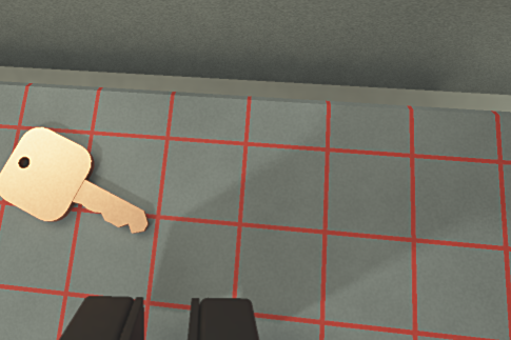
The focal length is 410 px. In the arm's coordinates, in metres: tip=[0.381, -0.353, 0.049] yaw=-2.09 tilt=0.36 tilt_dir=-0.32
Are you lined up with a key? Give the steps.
Key: at (60, 182)
Where the gripper would land: (177, 322)
Gap right in the picture ≈ -0.037 m
Gap up in the picture ≈ 0.041 m
Picture right, in the arm's axes = (cos(yaw), sin(yaw)) = (cos(-2.09), sin(-2.09)) = (-0.496, -0.868)
Picture up, in the arm's axes = (-sin(yaw), cos(yaw)) = (0.868, -0.496)
Move = gap right × picture right + gap up × picture up = -0.037 × (-0.496, -0.868) + 0.041 × (0.868, -0.496) = (0.054, 0.012) m
New position = tip + move = (0.381, -0.353) + (0.054, 0.012) = (0.435, -0.341) m
Distance to move = √(0.054² + 0.012²) = 0.055 m
Lined up (within 0.02 m)? 0.055 ≥ 0.02, so no
